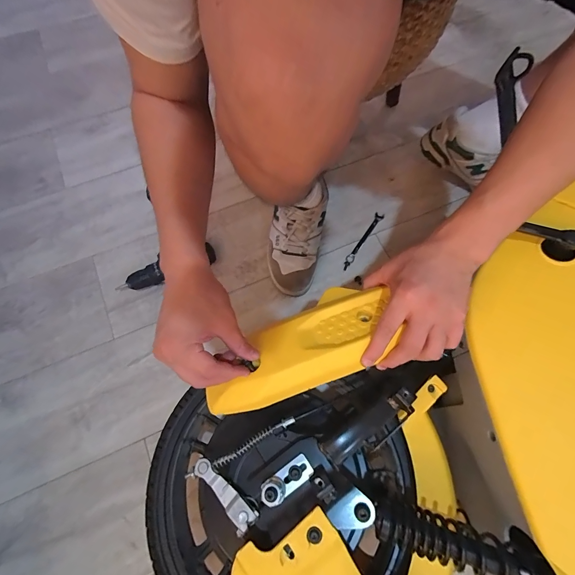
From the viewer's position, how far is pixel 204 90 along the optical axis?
15.18 inches

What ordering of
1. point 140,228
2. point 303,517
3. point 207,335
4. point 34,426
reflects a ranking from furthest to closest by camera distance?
point 140,228
point 34,426
point 303,517
point 207,335

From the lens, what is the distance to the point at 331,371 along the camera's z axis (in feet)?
1.100

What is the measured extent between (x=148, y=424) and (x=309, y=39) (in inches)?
24.46

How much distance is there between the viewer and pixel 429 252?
33.2 centimetres

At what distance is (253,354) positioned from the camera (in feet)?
1.100

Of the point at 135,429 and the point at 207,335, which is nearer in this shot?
the point at 207,335

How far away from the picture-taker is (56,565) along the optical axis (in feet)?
1.642

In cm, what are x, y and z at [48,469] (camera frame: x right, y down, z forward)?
(-41.5, 31.6, 54.4)

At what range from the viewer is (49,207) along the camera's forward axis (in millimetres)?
734

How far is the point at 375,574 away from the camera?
0.372 meters

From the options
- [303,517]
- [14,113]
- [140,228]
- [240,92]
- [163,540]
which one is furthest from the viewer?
[14,113]

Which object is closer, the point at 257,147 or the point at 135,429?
the point at 257,147

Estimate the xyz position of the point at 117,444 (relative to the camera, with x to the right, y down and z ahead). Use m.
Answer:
(-0.306, 0.283, 0.563)

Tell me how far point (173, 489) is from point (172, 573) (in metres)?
0.088

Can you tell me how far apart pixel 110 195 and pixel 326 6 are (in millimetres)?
747

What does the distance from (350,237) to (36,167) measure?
80.2 cm

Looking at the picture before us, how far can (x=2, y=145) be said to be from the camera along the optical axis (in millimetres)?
788

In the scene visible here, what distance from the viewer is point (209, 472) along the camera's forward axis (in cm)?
36.8

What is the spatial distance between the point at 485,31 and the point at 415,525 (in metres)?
1.289

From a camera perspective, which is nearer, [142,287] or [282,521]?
[282,521]

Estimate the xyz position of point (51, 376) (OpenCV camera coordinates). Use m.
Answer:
(-0.453, 0.170, 0.600)

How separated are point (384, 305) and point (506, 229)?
14.5 cm
